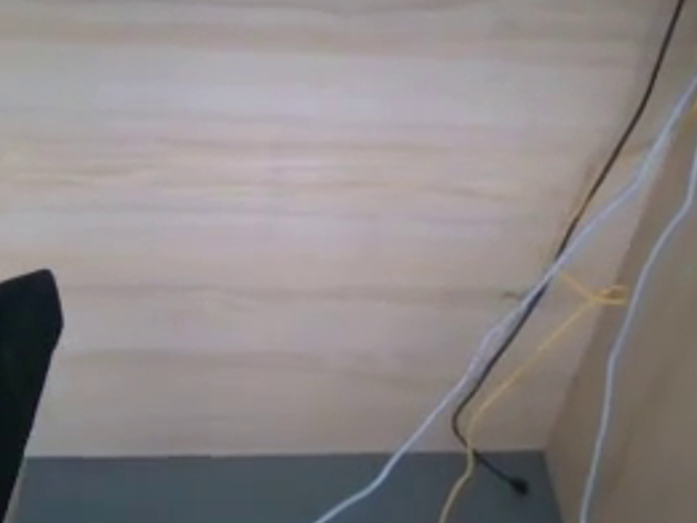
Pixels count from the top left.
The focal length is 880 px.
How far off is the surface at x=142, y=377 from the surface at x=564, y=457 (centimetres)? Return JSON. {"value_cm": 54.1}
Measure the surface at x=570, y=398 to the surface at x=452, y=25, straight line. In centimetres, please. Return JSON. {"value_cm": 53.1}
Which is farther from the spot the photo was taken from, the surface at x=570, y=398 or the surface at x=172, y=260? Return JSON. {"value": "surface at x=570, y=398"}
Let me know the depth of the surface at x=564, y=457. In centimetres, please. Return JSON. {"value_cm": 111.7}
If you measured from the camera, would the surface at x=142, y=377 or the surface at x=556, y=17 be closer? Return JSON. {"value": "surface at x=556, y=17"}
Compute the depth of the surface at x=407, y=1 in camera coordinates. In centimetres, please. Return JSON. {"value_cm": 77.1}
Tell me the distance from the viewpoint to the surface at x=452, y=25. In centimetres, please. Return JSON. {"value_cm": 78.9}
